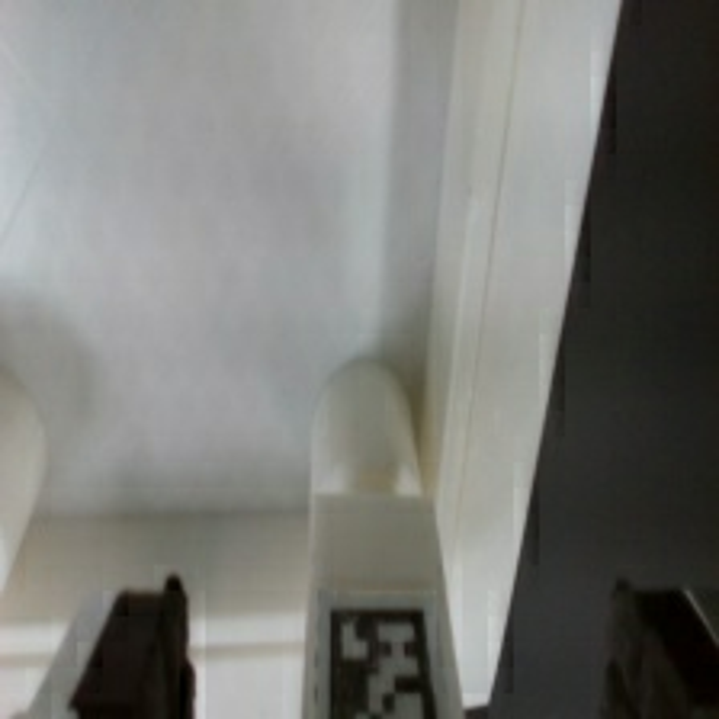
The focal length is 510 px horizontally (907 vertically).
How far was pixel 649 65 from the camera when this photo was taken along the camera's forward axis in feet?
0.525

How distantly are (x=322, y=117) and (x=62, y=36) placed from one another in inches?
2.72

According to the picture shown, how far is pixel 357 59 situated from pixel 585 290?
0.106 m

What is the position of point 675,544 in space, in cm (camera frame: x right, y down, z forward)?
(16.4, 5.6, 26.8)

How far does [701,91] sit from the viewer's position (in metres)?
0.165

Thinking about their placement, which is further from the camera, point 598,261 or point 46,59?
point 598,261

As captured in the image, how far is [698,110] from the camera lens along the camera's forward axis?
0.550 feet

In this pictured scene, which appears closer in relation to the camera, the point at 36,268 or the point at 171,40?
the point at 171,40

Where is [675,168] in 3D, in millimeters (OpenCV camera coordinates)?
(107, -36, 176)

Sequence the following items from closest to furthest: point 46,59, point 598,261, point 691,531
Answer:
point 46,59 → point 598,261 → point 691,531

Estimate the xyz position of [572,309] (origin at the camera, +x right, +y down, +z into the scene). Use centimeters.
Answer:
(8.1, -1.0, 19.8)

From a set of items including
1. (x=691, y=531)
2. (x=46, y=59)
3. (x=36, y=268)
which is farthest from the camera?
(x=691, y=531)

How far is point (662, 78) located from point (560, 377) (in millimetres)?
75

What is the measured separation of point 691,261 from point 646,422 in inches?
1.99

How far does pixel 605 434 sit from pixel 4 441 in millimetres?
233

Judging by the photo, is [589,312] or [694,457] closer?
[589,312]

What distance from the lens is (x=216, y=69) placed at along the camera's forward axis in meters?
0.137

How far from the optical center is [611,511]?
252 millimetres

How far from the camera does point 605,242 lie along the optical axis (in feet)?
0.610

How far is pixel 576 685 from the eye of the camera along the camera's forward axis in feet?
1.057

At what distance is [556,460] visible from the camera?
23.3 cm

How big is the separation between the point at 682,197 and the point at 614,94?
4.1 cm

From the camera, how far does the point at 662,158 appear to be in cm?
17.4
